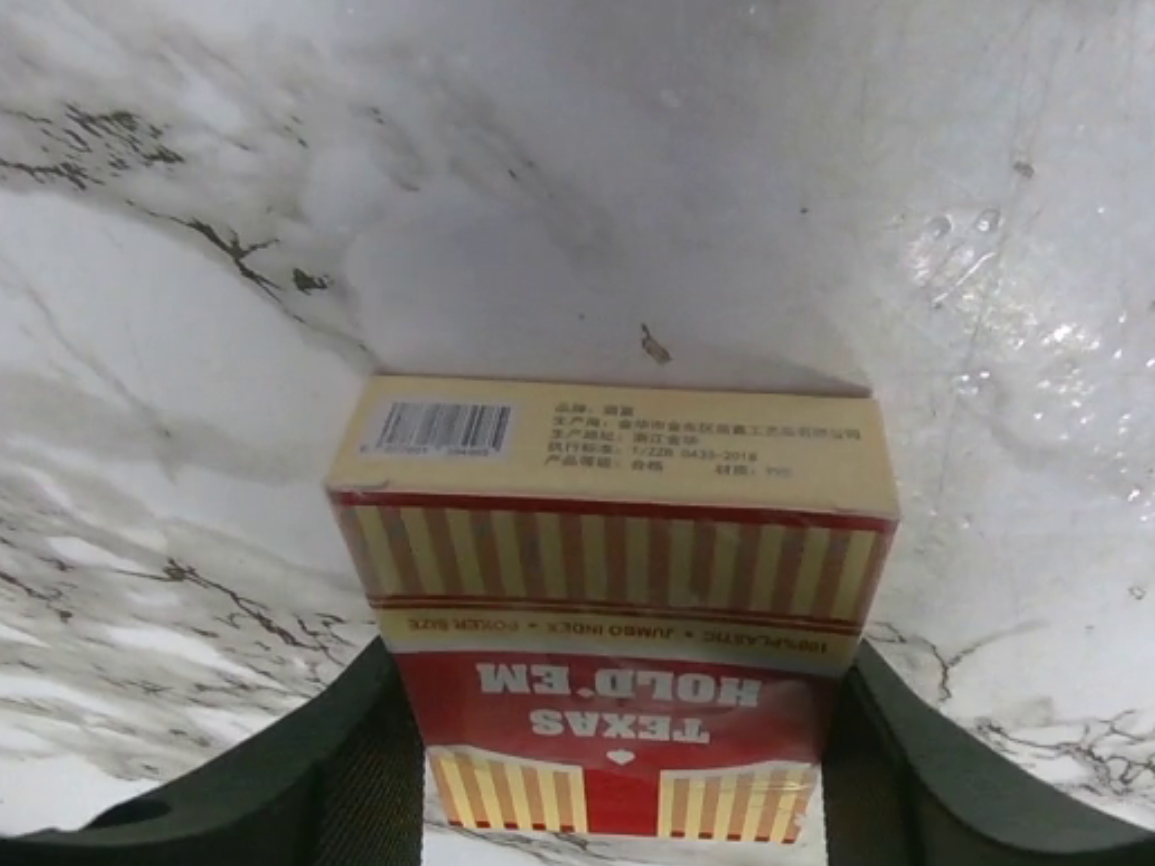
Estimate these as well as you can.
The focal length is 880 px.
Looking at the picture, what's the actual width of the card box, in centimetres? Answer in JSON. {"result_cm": 6.1}
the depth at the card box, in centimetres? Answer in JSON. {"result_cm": 10.5}
